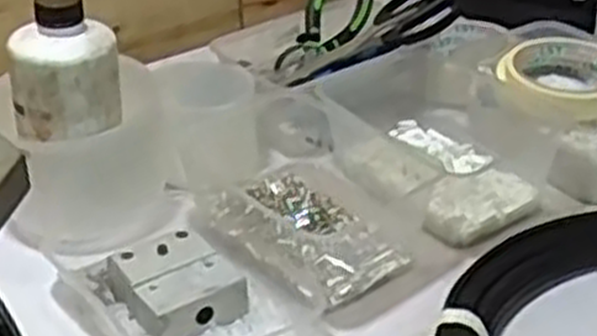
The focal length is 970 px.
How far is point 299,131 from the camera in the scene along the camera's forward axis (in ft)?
2.513

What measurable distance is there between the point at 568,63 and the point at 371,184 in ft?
0.638

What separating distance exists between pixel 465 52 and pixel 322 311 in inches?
14.10

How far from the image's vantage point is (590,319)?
0.600m

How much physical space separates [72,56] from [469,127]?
34.9 cm

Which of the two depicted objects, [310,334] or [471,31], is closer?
[310,334]

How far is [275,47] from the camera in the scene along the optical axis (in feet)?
2.766

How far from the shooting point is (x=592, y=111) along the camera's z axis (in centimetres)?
70.6

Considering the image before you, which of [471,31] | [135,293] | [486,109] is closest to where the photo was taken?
[135,293]

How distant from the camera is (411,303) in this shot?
62.0cm

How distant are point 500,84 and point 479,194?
0.105m

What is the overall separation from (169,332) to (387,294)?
149mm

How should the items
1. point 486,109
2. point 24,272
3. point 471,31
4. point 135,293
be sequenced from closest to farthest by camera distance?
point 135,293, point 24,272, point 486,109, point 471,31

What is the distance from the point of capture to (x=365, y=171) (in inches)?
28.56

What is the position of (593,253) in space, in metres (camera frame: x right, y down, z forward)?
(0.192, 0.056, 0.630)

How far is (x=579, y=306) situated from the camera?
61.2 centimetres

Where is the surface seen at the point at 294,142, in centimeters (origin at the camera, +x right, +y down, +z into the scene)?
(-0.3, -2.0, 77.0)

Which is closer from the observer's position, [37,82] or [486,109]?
[37,82]

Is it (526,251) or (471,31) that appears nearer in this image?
(526,251)

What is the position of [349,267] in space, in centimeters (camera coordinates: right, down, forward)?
(3.4, 6.5, 63.7)

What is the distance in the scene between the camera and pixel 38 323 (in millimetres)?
611

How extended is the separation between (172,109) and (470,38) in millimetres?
319

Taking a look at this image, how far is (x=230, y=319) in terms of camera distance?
0.601 m
